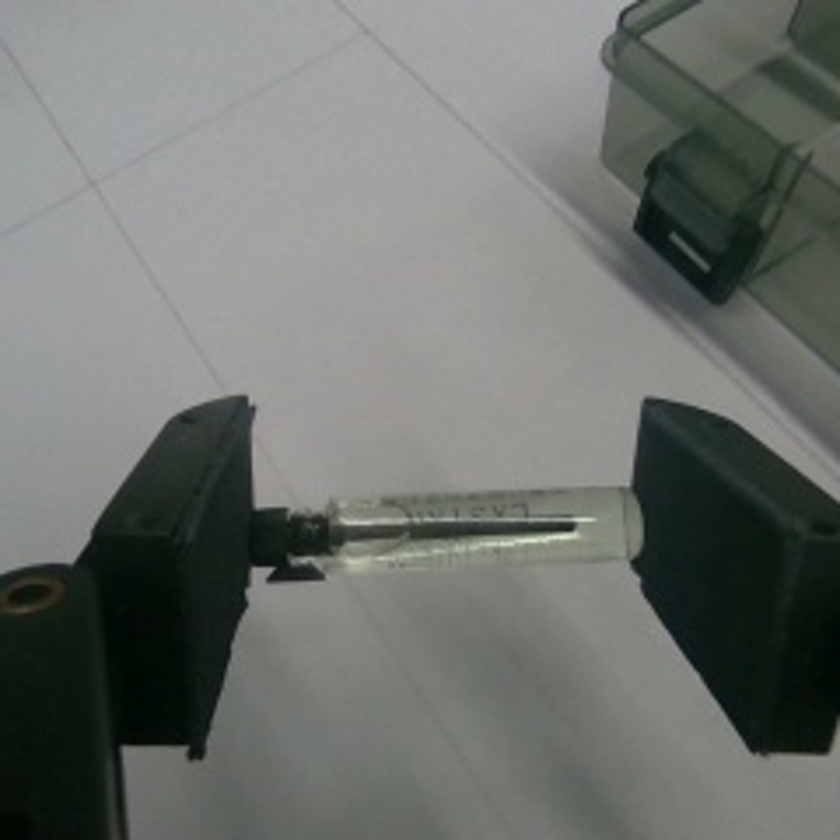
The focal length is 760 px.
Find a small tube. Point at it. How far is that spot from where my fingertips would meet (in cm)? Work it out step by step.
Where the fingertips would meet: at (433, 463), depth ≈ 11.2 cm
Small tube: at (516, 526), depth ≈ 8.3 cm
Forward = object depth - fingertip depth = 8.3 - 11.2 = -2.9 cm
Right of the fingertips ≈ 0.7 cm
Down from the fingertips ≈ 0.5 cm
Straight-line distance = √(forward² + right² + down²) = √((-2.9)² + 0.7² + 0.5²) = 3.0 cm
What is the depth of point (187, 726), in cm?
7.0
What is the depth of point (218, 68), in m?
0.229
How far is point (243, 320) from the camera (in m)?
0.188
